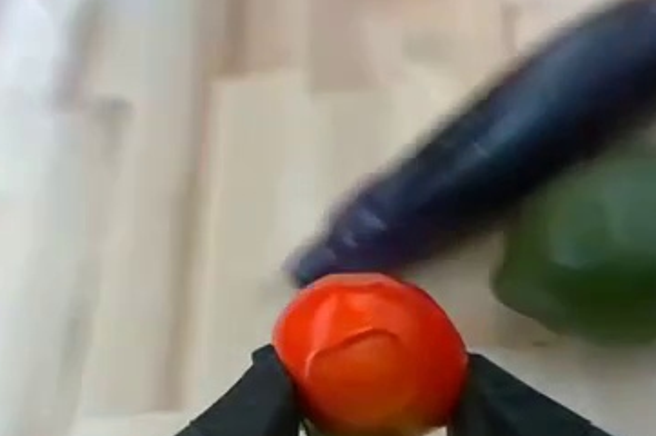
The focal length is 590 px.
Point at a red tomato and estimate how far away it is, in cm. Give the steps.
Location: (369, 342)
Edge pixels: (298, 390), (449, 321)
Span in the image = sqrt((449 - 298)^2 + (390 - 321)^2) = 166 px
True span ≈ 2.7 cm
Depth = focal length * true span / span in the image = 590 * 2.7 / 166 = 9.6 cm
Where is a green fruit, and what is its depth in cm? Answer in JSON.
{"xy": [647, 237], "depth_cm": 14.5}
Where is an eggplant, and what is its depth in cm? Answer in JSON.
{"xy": [615, 68], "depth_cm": 18.5}
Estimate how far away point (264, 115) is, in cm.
25.7
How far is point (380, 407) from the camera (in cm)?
8.9
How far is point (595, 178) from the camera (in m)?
0.158
